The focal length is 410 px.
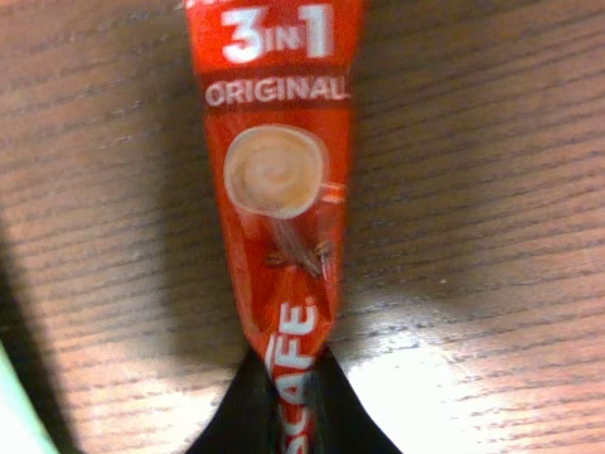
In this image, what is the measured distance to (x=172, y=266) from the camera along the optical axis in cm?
9.1

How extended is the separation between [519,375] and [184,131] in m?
0.09

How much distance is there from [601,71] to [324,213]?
2.36 inches

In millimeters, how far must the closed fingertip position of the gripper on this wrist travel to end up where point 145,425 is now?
38

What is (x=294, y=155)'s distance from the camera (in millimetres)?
72

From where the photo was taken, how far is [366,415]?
0.204ft

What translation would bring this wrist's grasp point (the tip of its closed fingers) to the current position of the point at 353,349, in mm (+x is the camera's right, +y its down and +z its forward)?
(17, -6, 0)

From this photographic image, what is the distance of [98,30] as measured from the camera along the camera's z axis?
0.262 feet

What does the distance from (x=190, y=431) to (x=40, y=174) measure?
7.1 cm

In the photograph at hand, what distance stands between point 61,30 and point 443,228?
0.09 meters

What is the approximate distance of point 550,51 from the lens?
0.262 feet

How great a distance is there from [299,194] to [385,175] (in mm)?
22

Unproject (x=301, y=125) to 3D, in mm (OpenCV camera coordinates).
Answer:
(0, -17, 70)

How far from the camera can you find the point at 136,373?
0.10 meters

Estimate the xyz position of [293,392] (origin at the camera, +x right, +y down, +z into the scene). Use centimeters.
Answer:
(-0.2, 3.2, 7.8)

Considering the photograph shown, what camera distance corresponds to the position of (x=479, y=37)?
0.08m

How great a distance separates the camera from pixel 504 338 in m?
0.09

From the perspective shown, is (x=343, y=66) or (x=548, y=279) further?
(x=548, y=279)

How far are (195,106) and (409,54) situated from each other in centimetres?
4.4

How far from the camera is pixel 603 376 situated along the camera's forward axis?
95 mm

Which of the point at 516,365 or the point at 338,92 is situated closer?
the point at 338,92

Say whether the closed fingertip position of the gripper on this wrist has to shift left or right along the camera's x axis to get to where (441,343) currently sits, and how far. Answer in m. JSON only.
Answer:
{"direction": "right", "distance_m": 0.037}

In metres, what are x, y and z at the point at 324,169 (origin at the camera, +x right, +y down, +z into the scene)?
(0.004, -0.010, 0.072)
